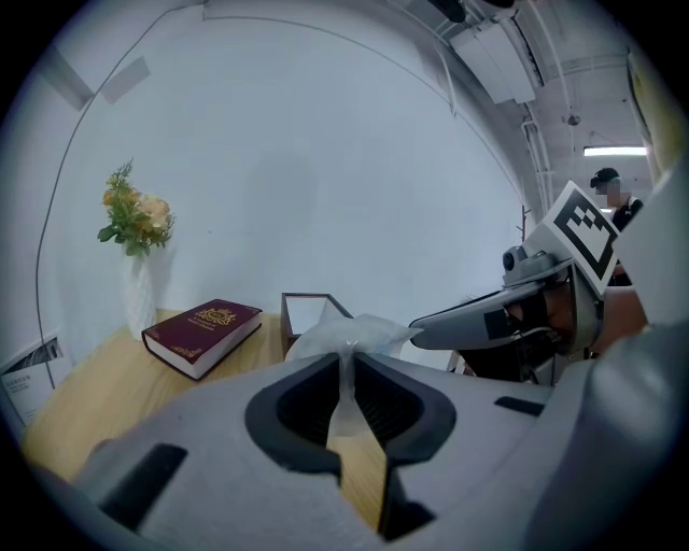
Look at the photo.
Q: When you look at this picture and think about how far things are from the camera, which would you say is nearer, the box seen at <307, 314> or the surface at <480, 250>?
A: the box seen at <307, 314>
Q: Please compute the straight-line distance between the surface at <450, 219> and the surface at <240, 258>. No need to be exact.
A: About 0.95 meters, straight-line.
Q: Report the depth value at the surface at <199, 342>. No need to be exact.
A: It's roughly 0.20 meters from the lens.
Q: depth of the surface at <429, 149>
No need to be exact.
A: About 0.64 meters from the camera.
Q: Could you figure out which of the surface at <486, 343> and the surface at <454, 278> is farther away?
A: Farther: the surface at <454, 278>
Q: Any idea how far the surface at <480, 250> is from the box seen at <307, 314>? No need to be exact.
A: approx 1.22 meters
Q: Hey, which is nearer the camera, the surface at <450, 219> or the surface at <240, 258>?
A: The surface at <240, 258> is nearer.
